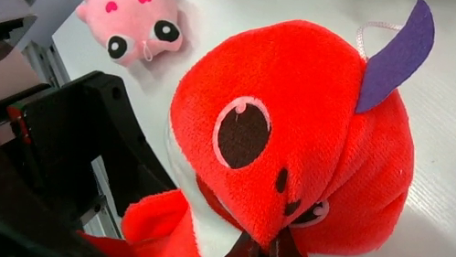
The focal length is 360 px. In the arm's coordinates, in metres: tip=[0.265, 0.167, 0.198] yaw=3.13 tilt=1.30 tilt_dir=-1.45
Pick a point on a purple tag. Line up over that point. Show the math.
Purple tag: at (398, 60)
Spot straight below the gripper: (268, 229)
Offset right in the picture ≈ 0.062 m
Offset up in the picture ≈ 0.041 m
Picture right, in the arm's axes = (cos(yaw), sin(yaw)) = (cos(3.13), sin(3.13)) = (-1.000, 0.012)
Picture up, in the arm's axes = (-sin(yaw), cos(yaw)) = (-0.012, -1.000)
Move = offset right × picture right + offset up × picture up = 0.062 × (-1.000, 0.012) + 0.041 × (-0.012, -1.000) = (-0.062, -0.040) m
New position = tip + move = (0.265, 0.167) + (-0.062, -0.040) = (0.203, 0.127) m
Length of the move = √((-0.062)² + (-0.040)²) = 0.074 m
Lined up before the move (within 0.02 m)? 0.074 ≥ 0.02, so no
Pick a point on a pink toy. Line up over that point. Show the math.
Pink toy: at (130, 11)
Spot straight below the gripper: (268, 229)
Offset right in the picture ≈ -0.234 m
Offset up in the picture ≈ 0.321 m
Picture right, in the arm's axes = (cos(yaw), sin(yaw)) = (cos(3.13), sin(3.13)) = (-1.000, 0.012)
Picture up, in the arm's axes = (-sin(yaw), cos(yaw)) = (-0.012, -1.000)
Move = offset right × picture right + offset up × picture up = -0.234 × (-1.000, 0.012) + 0.321 × (-0.012, -1.000) = (0.230, -0.324) m
New position = tip + move = (0.265, 0.167) + (0.230, -0.324) = (0.495, -0.157) m
Length of the move = √(0.230² + (-0.324)²) = 0.397 m
Lined up before the move (within 0.02 m)? 0.397 ≥ 0.02, so no
